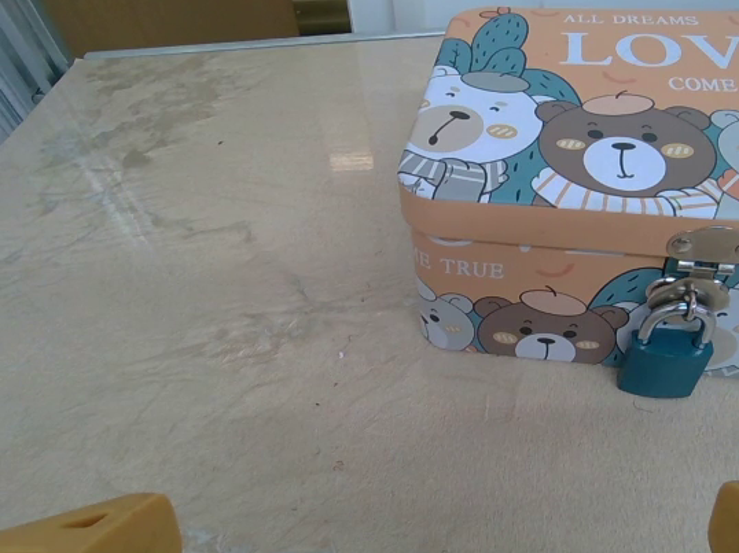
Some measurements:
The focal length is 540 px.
gripper centering move for the bear-printed box at (581,146):
4.2 cm to the right, 4.8 cm up.
the small teal padlock at (666,360) lateral side vs the fingertips:
Right.
forward gap from the jaw tips along the gripper's axis to the bear-printed box at (581,146):
9.3 cm.
